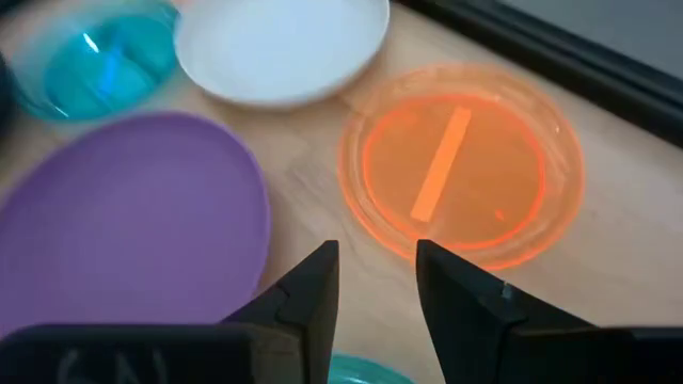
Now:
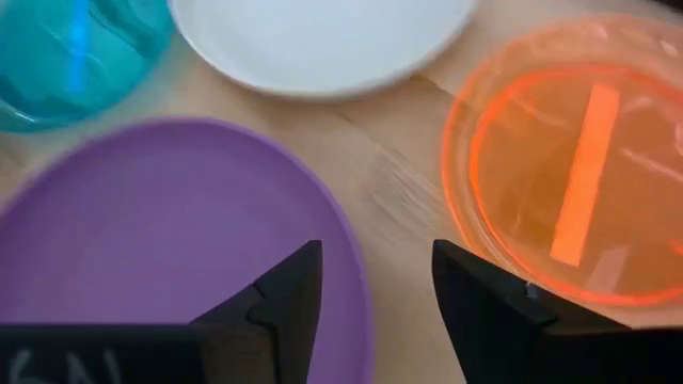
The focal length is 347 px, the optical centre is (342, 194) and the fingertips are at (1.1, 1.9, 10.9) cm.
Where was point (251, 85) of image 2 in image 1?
[221, 97]
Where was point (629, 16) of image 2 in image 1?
[479, 66]
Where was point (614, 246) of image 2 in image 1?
[455, 211]
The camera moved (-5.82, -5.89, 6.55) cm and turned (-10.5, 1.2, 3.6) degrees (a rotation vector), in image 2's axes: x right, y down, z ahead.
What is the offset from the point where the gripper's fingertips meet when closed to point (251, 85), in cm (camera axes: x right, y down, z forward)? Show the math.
In image 1: (221, 97)
Lens distortion: small
With the camera's turn undone = (221, 97) rotated by (10.5, -1.2, -3.6) degrees = (195, 32)
Parallax in x = 195 - 251 = -56 px
Pixels from centre = 195 - 342 = -147 px
Depth = (focal length · move right - pixels from centre · move ahead) / parallax = (347 · (-5.82) - (-147) · 6.55) / (-56) = (-2019.54 - (-962.85)) / (-56) = -1056.69 / (-56) = 18.9 cm
Right of the camera = (x - centre x) · depth / focal length = (251 - 342) · 18.9 / 347 = -5.0 cm
Down from the camera = (y - centre y) · depth / focal length = (85 - 194) · 18.9 / 347 = -5.9 cm
Offset = (right, down, depth) - fingertips = (-5.0, -5.9, 18.9) - (1.1, 1.9, 10.9) = (-6.1, -7.8, 8.0) cm
Would the fingertips close on that exact spot? no
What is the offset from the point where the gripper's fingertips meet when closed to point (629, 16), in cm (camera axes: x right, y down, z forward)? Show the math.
In image 1: (479, 66)
Lens distortion: small
With the camera's turn undone = (479, 66) rotated by (10.5, -1.2, -3.6) degrees = (472, -20)
Parallax in x = 472 - 629 = -157 px
Pixels from centre = 472 - 342 = 130 px
Depth = (focal length · move right - pixels from centre · move ahead) / parallax = (347 · (-5.82) - 130 · 6.55) / (-157) = (-2019.54 - 851.5) / (-157) = -2871.04 / (-157) = 18.3 cm
Right of the camera ≈ 15.3 cm
Down from the camera ≈ -9.5 cm
Offset = (right, down, depth) - fingertips = (15.3, -9.5, 18.3) - (1.1, 1.9, 10.9) = (14.2, -11.4, 7.4) cm
Would the fingertips close on that exact spot? no
